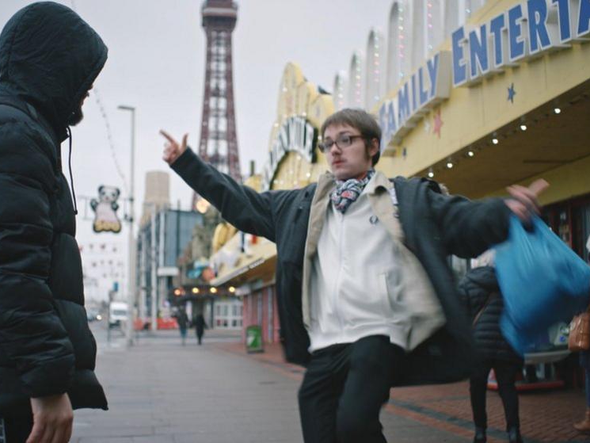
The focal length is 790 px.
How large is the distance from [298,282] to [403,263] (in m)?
0.45

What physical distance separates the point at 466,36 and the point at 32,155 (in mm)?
8281

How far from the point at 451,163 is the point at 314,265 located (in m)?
7.69

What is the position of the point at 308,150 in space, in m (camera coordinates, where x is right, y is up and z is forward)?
(0.32, 1.69, 18.92)

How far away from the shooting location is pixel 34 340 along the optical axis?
2.10 meters

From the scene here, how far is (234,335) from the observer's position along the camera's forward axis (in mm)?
50186

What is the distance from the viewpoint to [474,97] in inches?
374

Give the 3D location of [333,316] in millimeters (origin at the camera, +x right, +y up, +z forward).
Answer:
(154, -379, 3141)

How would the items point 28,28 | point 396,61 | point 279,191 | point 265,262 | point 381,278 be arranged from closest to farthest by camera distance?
point 28,28 → point 381,278 → point 279,191 → point 396,61 → point 265,262

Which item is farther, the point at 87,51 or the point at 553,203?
the point at 553,203

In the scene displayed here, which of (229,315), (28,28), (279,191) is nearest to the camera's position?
(28,28)

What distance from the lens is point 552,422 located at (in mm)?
7984

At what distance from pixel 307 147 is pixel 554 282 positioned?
16343 millimetres

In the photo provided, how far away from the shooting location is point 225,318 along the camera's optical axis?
7683 centimetres

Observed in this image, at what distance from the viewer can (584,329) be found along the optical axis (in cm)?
698

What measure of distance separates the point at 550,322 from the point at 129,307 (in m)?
32.2

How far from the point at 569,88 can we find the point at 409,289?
4.81 m

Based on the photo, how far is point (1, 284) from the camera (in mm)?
2092

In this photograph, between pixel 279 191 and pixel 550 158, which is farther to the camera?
pixel 550 158

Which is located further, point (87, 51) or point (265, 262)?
point (265, 262)

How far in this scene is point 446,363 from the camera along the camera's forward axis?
3.05 metres

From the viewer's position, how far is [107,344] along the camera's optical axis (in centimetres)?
3417

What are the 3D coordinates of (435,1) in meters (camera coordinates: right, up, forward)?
(2.13, 3.34, 12.01)
